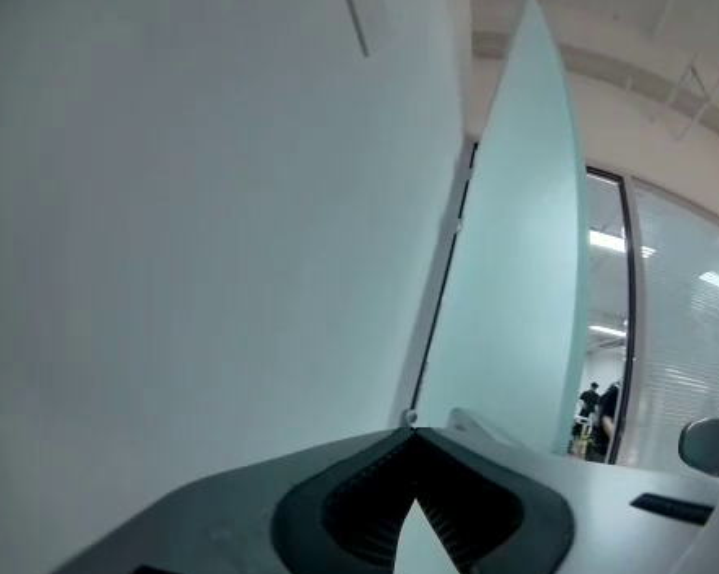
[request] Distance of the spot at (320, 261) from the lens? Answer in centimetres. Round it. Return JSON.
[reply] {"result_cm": 30}
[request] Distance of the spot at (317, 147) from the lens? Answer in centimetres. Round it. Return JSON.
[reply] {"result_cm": 25}
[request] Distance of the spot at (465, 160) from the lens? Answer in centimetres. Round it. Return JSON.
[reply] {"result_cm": 111}
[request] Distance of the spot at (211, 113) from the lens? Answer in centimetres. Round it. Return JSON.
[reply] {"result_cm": 14}
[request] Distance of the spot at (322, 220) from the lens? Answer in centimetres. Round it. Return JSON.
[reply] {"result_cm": 29}
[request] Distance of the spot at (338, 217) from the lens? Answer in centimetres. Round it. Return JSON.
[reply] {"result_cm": 32}
